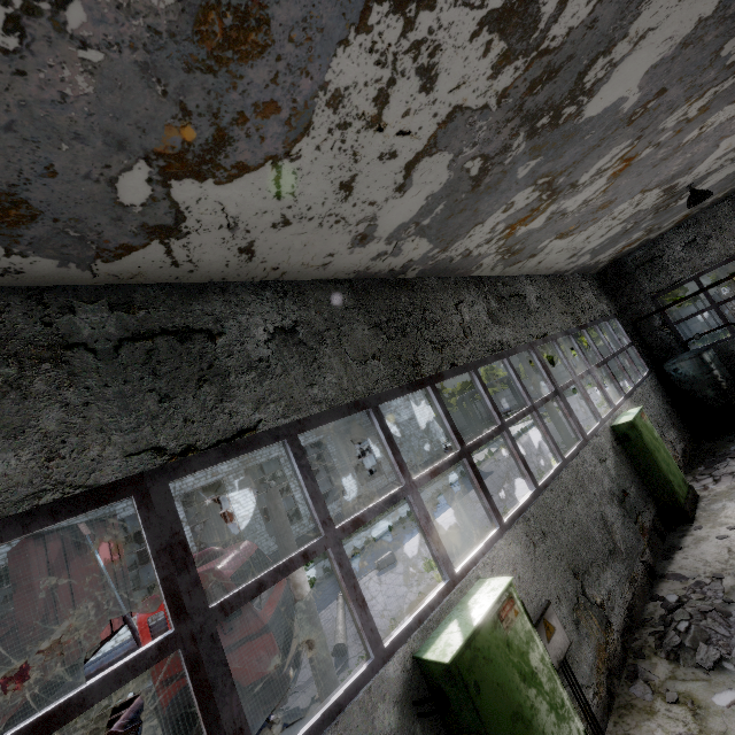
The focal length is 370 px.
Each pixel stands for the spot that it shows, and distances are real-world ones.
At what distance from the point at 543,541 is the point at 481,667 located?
266 cm

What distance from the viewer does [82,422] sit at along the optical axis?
2906 millimetres

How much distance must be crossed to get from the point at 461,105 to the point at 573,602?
6584 millimetres

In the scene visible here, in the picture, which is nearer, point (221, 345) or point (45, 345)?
point (45, 345)

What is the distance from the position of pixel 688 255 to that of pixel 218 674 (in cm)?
1730

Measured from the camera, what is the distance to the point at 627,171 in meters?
6.45

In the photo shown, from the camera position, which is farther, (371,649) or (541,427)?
(541,427)

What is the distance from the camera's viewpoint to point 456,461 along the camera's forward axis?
209 inches

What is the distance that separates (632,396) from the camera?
35.9 feet

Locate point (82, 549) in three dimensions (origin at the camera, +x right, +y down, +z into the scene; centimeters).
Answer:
(-675, 430, 869)

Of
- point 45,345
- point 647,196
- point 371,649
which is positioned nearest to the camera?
point 45,345

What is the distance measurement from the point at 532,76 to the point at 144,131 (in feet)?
10.9

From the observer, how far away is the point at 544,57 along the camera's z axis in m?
3.24

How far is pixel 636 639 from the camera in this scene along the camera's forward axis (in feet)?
19.2

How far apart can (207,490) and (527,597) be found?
42.2 m

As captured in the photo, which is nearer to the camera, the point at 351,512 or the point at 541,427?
the point at 541,427

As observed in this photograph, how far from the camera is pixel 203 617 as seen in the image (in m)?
2.86

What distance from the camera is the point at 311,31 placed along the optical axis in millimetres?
2240

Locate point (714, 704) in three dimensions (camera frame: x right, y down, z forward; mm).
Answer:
(4199, 4074, 4441)

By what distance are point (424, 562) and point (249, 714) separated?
7820 millimetres

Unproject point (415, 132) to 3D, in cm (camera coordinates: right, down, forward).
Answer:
(44, -217, 339)

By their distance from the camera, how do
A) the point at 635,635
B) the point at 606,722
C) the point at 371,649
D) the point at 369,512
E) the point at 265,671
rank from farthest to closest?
the point at 265,671 → the point at 635,635 → the point at 606,722 → the point at 369,512 → the point at 371,649

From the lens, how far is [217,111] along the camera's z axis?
244 cm
